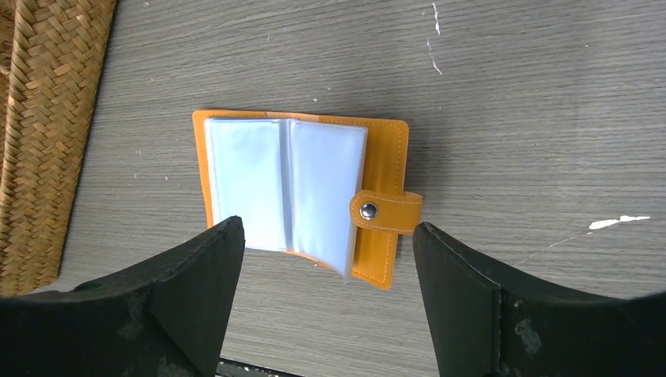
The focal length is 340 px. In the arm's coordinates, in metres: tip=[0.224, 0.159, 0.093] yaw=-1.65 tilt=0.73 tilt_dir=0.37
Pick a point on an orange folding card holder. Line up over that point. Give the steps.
Orange folding card holder: at (396, 203)
Going straight down, the gripper lands at: (354, 206)
Gap right in the image ≈ 0.021 m
Gap up in the image ≈ 0.002 m
Image right, in the arm's axes = (cos(yaw), sin(yaw)) = (cos(-1.65), sin(-1.65)) = (-0.079, -0.997)
Image up, in the arm's axes = (-sin(yaw), cos(yaw)) = (0.997, -0.079)
Move = gap right × image right + gap up × image up = 0.021 × (-0.079, -0.997) + 0.002 × (0.997, -0.079) = (0.000, -0.021) m
Goal = tip + move = (0.224, 0.159) + (0.000, -0.021) = (0.224, 0.138) m
Length of the move = √(0.000² + (-0.021)²) = 0.021 m
Lined up before moving (within 0.02 m)? 0.021 ≥ 0.02, so no
